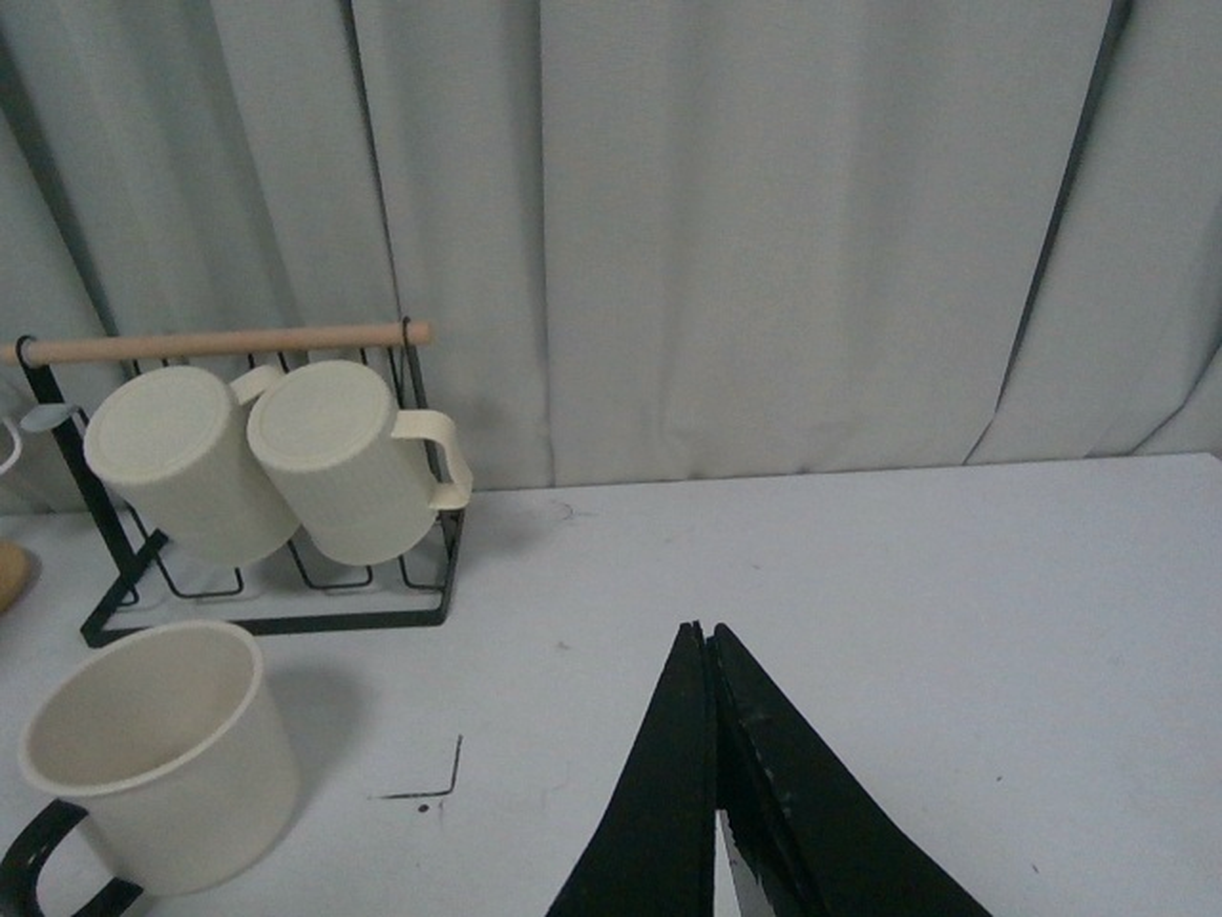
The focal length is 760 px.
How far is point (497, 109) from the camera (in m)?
0.418
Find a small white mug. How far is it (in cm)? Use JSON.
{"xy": [167, 438], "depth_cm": 37.5}
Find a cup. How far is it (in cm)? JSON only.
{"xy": [337, 447], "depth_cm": 37.5}
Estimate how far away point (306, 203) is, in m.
0.443
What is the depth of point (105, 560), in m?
0.543
